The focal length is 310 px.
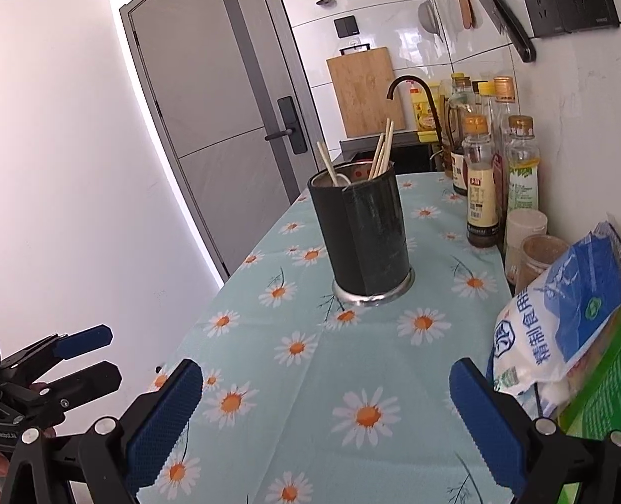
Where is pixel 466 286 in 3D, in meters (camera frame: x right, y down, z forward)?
(0.205, 0.043, 0.368)

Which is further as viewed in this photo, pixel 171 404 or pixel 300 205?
pixel 300 205

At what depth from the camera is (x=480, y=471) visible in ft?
0.560

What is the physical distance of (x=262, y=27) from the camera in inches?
43.48

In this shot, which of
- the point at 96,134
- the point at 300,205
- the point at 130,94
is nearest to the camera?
the point at 300,205

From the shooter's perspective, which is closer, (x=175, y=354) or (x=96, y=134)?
(x=175, y=354)

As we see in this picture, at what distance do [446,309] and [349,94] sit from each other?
1.088 m

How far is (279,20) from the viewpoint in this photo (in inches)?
41.94

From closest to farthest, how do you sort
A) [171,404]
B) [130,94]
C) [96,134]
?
[171,404] < [96,134] < [130,94]

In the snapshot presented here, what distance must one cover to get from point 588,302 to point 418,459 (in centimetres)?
18.6

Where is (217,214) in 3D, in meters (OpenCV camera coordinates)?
(-0.547, -0.226, 1.751)

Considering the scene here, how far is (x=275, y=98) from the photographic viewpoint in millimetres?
1294

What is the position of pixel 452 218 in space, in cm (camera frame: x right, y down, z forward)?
(26.6, -6.6, 53.2)

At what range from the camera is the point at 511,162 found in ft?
1.056

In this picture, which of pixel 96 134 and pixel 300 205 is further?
pixel 96 134

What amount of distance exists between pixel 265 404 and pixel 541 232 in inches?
14.45

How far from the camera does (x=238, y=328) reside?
0.433 meters

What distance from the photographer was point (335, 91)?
1.166 meters

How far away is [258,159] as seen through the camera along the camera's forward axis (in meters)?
1.496

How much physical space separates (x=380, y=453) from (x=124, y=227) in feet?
5.281

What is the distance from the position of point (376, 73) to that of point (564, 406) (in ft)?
4.082

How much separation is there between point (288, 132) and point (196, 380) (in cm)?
138.4

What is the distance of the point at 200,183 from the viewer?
1.665m
